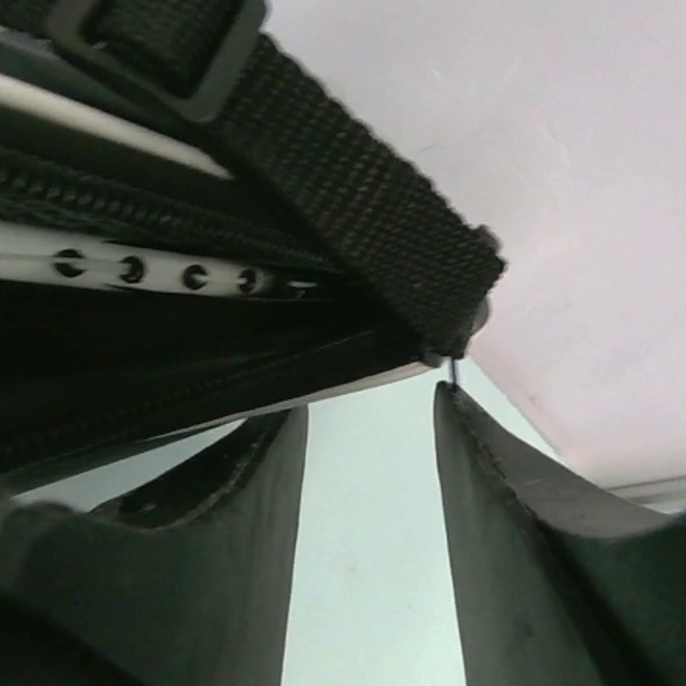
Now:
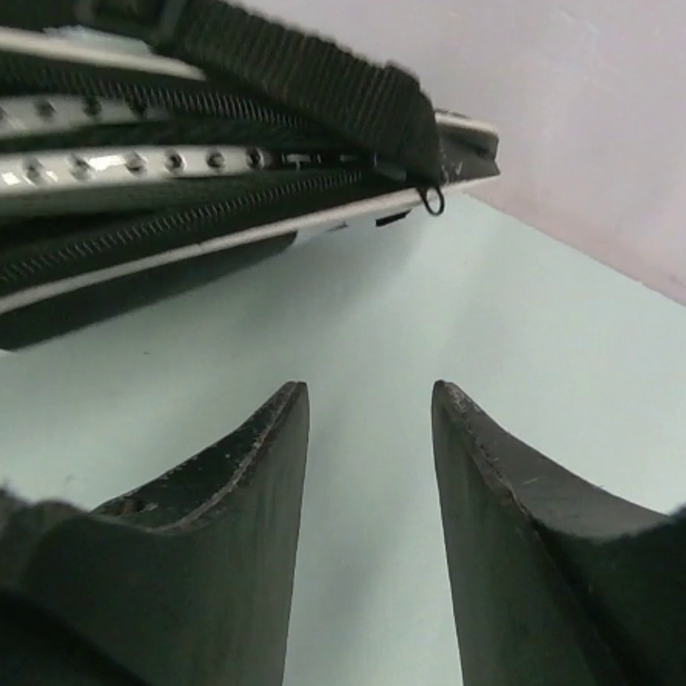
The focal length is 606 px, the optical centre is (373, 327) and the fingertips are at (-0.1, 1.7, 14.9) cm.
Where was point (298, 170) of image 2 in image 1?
[298, 299]
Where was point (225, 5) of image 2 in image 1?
[296, 79]
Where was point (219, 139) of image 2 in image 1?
[209, 248]
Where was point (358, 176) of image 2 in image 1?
[371, 331]
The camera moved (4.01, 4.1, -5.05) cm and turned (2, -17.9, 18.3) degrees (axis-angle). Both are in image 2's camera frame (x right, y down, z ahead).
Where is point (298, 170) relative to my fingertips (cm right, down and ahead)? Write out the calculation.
Match in image 1: (298, 299)
Lens distortion: small
Corrected for the turn = (298, 299) rotated by (-2, 17.9, -18.3) degrees = (484, 315)
Shift in x = 484 - 298 = 186 px
Pixels from centre = 484 - 373 = 111 px
Depth = (focal length · move right - pixels from centre · move ahead) / shift = (606 · 4.01 - 111 · (-5.05)) / 186 = (2430.06 - (-560.55)) / 186 = 2990.61 / 186 = 16.1 cm
Right of the camera = (x - centre x) · depth / focal length = (298 - 373) · 16.1 / 606 = -2.0 cm
Down from the camera = (y - centre y) · depth / focal length = (170 - 327) · 16.1 / 606 = -4.2 cm
Offset = (right, down, depth) - fingertips = (-2.0, -4.2, 16.1) - (-0.1, 1.7, 14.9) = (-1.9, -5.9, 1.2) cm
Between the fingers? no
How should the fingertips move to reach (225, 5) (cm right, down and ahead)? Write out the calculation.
Match in image 1: (296, 79)
Lens distortion: small
Corrected for the turn = (296, 79) rotated by (-2, 17.9, -18.3) degrees = (414, 111)
Shift in x = 414 - 225 = 189 px
Pixels from centre = 414 - 373 = 41 px
Depth = (focal length · move right - pixels from centre · move ahead) / shift = (606 · 4.01 - 41 · (-5.05)) / 189 = (2430.06 - (-207.05)) / 189 = 2637.11 / 189 = 14.0 cm
Right of the camera = (x - centre x) · depth / focal length = (225 - 373) · 14.0 / 606 = -3.4 cm
Down from the camera = (y - centre y) · depth / focal length = (5 - 327) · 14.0 / 606 = -7.4 cm
Offset = (right, down, depth) - fingertips = (-3.4, -7.4, 14.0) - (-0.1, 1.7, 14.9) = (-3.3, -9.1, -0.9) cm
Between the fingers? no
